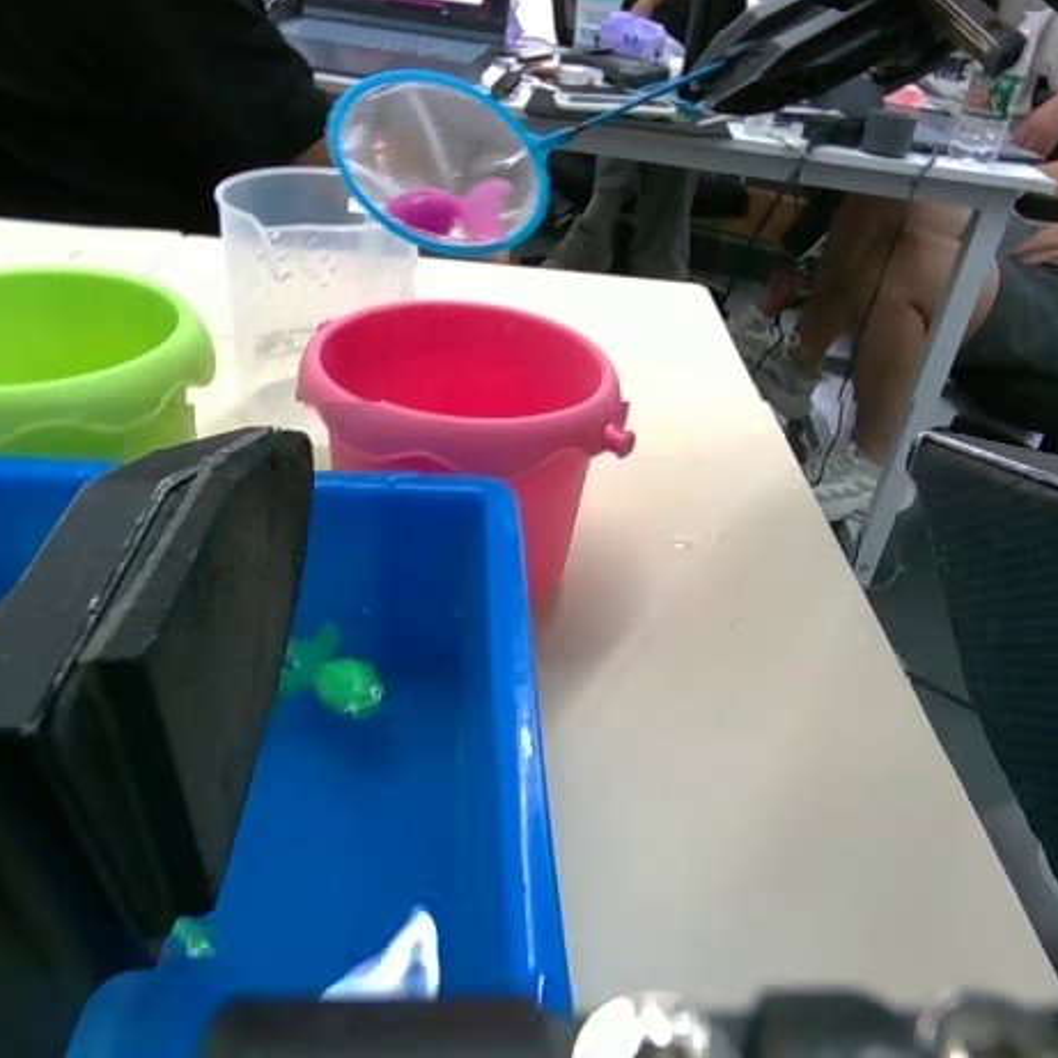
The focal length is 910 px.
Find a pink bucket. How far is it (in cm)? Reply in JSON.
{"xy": [423, 386], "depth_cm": 38.1}
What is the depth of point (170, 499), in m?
0.07
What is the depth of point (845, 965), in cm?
24.5
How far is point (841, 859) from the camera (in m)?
0.28
